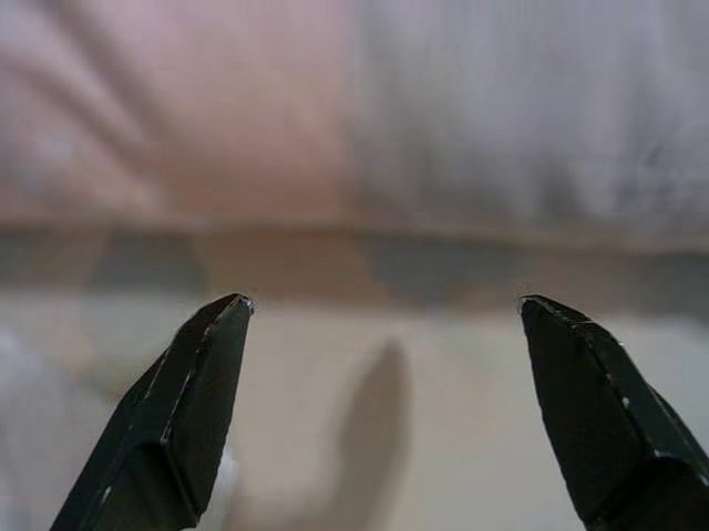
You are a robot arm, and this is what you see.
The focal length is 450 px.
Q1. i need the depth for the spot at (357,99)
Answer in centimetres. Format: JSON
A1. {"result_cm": 10.4}

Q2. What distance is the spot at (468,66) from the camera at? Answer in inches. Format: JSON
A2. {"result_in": 3.9}

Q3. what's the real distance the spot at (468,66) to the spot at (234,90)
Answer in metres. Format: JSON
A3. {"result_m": 0.053}

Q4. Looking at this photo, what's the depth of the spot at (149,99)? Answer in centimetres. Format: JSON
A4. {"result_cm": 10.7}

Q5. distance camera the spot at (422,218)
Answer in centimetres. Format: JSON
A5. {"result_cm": 12.4}

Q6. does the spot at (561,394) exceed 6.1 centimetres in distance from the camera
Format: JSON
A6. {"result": true}

